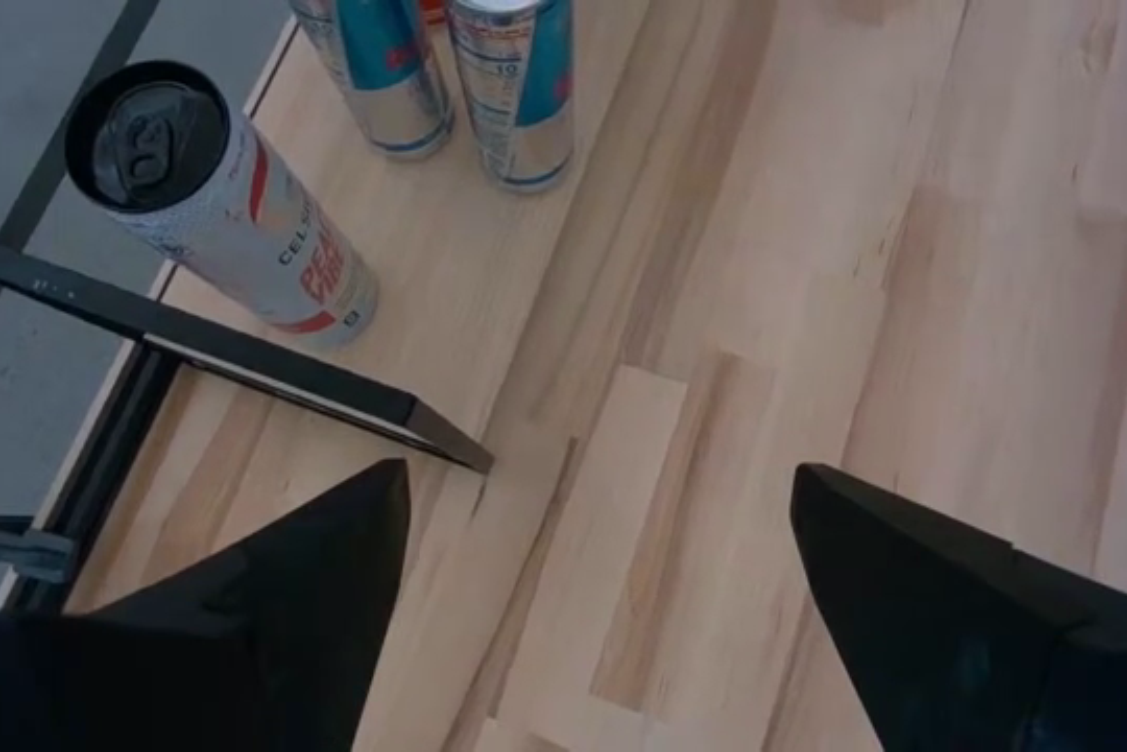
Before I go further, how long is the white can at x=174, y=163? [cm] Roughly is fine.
15
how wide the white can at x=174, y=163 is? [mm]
50
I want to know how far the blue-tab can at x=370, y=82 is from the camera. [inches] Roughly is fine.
12
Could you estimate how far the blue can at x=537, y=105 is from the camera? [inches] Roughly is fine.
12
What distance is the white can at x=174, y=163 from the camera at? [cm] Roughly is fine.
21
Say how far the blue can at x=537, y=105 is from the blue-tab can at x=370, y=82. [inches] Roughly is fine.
3
